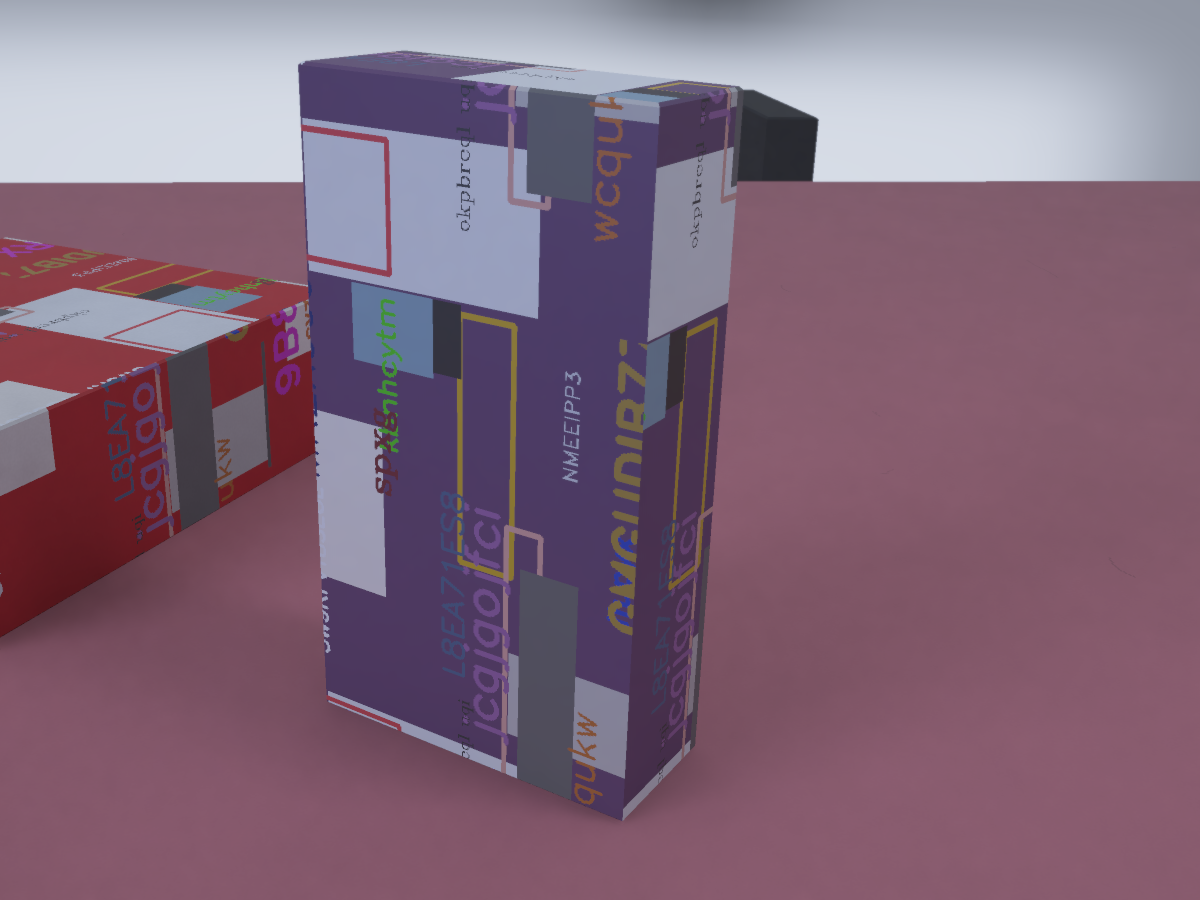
please estimate depth for the box at x=518, y=404
Answer: approximately 302 mm
how far past the spot at pixel x=471, y=89 is the spot at pixel x=955, y=290, depth-wise
Answer: approximately 518 mm
Is the distance from the camera to the spot at pixel x=143, y=801 smaller than the distance from the camera to the spot at pixel x=1005, y=200? (Y/N)
Answer: Y
Does the spot at pixel x=1157, y=780 appear deeper in the image than the spot at pixel x=483, y=271? (Y/N)
Answer: Y
From this vantage point, how far off is the spot at pixel x=459, y=700?
Answer: approximately 340 mm
Give an estimate of the distance between the spot at pixel x=483, y=271 and the box at x=518, y=404.
Answer: approximately 30 mm
